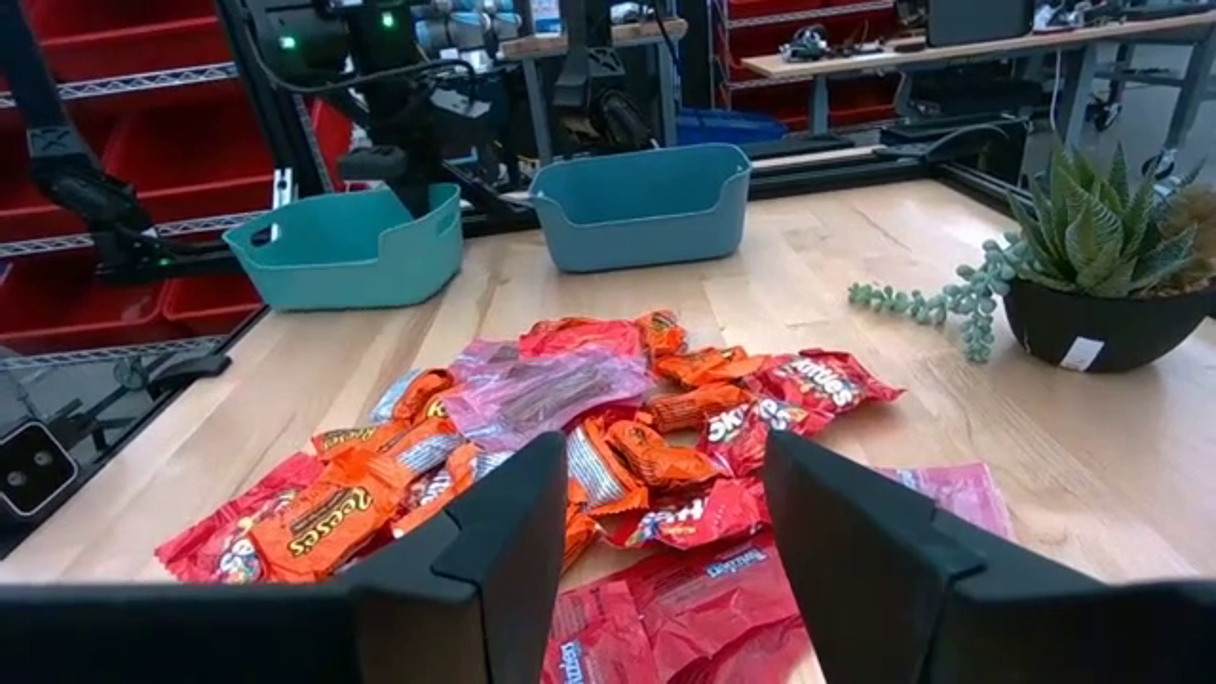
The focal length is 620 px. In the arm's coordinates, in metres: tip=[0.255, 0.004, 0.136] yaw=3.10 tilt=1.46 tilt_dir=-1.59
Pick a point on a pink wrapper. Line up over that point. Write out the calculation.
Pink wrapper: pixel (525, 396)
Where the gripper would land: below the image
Gap right in the image ≈ -0.077 m
Gap up in the image ≈ 0.212 m
Image right, in the arm's axes = (cos(yaw), sin(yaw)) = (cos(3.10), sin(3.10)) = (-0.999, 0.042)
Image up, in the arm's axes = (-sin(yaw), cos(yaw)) = (-0.042, -0.999)
Move = gap right × image right + gap up × image up = -0.077 × (-0.999, 0.042) + 0.212 × (-0.042, -0.999) = (0.068, -0.215) m
New position = tip + move = (0.255, 0.004) + (0.068, -0.215) = (0.323, -0.211) m
Length of the move = √(0.068² + (-0.215)²) = 0.225 m
Lined up to begin with (within 0.02 m)? 0.225 ≥ 0.02, so no
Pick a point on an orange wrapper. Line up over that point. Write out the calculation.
Orange wrapper: pixel (673, 466)
Where the gripper would land: below the image
Gap right in the image ≈ 0.002 m
Gap up in the image ≈ 0.144 m
Image right, in the arm's axes = (cos(yaw), sin(yaw)) = (cos(3.10), sin(3.10)) = (-0.999, 0.042)
Image up, in the arm's axes = (-sin(yaw), cos(yaw)) = (-0.042, -0.999)
Move = gap right × image right + gap up × image up = 0.002 × (-0.999, 0.042) + 0.144 × (-0.042, -0.999) = (-0.008, -0.144) m
New position = tip + move = (0.255, 0.004) + (-0.008, -0.144) = (0.247, -0.140) m
Length of the move = √((-0.008)² + (-0.144)²) = 0.144 m
Lined up to begin with (within 0.02 m)? 0.144 ≥ 0.02, so no
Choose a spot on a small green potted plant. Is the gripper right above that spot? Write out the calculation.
Small green potted plant: pixel (1099, 276)
Where the gripper would land: below the image
Gap right in the image ≈ 0.230 m
Gap up in the image ≈ 0.207 m
Image right, in the arm's axes = (cos(yaw), sin(yaw)) = (cos(3.10), sin(3.10)) = (-0.999, 0.042)
Image up, in the arm's axes = (-sin(yaw), cos(yaw)) = (-0.042, -0.999)
Move = gap right × image right + gap up × image up = 0.230 × (-0.999, 0.042) + 0.207 × (-0.042, -0.999) = (-0.238, -0.197) m
New position = tip + move = (0.255, 0.004) + (-0.238, -0.197) = (0.017, -0.193) m
Length of the move = √((-0.238)² + (-0.197)²) = 0.309 m
Lined up (within 0.02 m)? 0.309 ≥ 0.02, so no
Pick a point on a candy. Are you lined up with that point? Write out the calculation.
Candy: pixel (209, 553)
Where the gripper would land: below the image
Gap right in the image ≈ -0.220 m
Gap up in the image ≈ 0.122 m
Image right, in the arm's axes = (cos(yaw), sin(yaw)) = (cos(3.10), sin(3.10)) = (-0.999, 0.042)
Image up, in the arm's axes = (-sin(yaw), cos(yaw)) = (-0.042, -0.999)
Move = gap right × image right + gap up × image up = -0.220 × (-0.999, 0.042) + 0.122 × (-0.042, -0.999) = (0.215, -0.131) m
New position = tip + move = (0.255, 0.004) + (0.215, -0.131) = (0.470, -0.127) m
Length of the move = √(0.215² + (-0.131)²) = 0.252 m
Lined up (within 0.02 m)? 0.252 ≥ 0.02, so no
